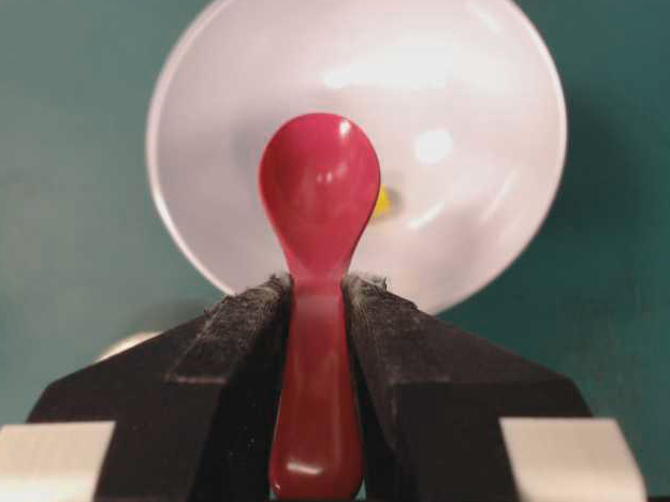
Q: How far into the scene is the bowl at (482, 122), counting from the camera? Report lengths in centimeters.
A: 29.1
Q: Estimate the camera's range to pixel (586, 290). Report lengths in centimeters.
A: 29.8
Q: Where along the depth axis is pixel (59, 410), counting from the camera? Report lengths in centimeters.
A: 8.3
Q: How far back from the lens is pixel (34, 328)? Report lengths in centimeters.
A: 31.9
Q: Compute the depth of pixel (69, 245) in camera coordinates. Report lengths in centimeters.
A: 32.8
